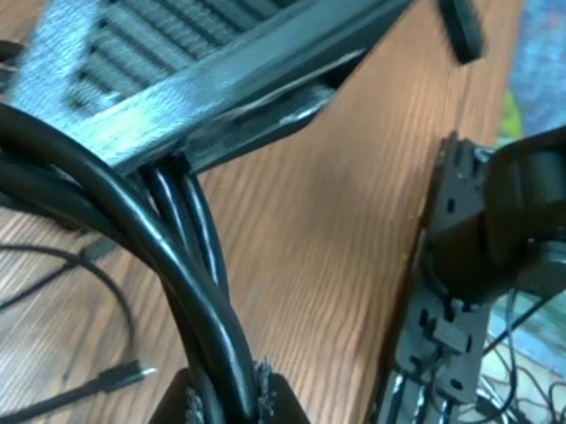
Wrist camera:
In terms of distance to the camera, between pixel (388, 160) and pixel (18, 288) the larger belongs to pixel (388, 160).
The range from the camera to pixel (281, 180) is 463 millimetres.
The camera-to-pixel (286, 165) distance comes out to 472 millimetres.
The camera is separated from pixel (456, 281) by 420 millimetres.
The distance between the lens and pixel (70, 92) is 93 millimetres.
